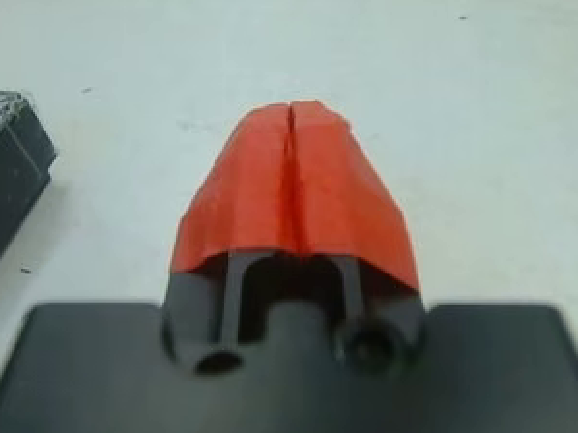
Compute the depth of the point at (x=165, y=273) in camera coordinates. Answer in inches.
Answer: 6
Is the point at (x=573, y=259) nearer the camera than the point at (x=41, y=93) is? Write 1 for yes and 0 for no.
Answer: 1
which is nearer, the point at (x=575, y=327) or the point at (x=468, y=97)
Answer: point at (x=575, y=327)
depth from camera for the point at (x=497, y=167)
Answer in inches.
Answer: 7
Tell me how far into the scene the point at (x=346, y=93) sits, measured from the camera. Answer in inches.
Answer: 8
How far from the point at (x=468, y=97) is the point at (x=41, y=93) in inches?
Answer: 6
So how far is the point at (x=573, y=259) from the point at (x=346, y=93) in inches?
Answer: 4
